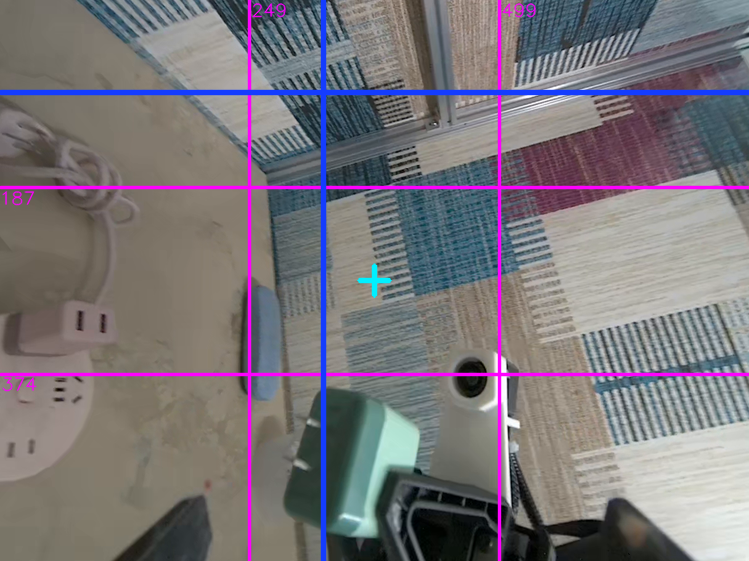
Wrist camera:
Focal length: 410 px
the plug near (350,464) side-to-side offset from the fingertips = left by 0.7 inches
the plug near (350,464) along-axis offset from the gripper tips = 1.2 inches
